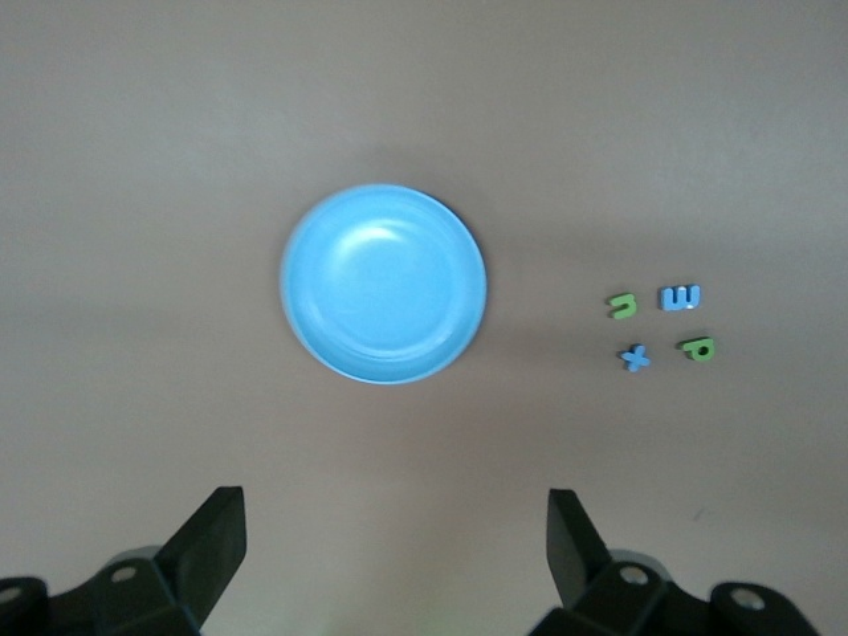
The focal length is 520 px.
Question: Teleop here, how wide is the blue plate so I can set the jaws? Give it in millimetres.
Answer: The width across the blue plate works out to 201mm.

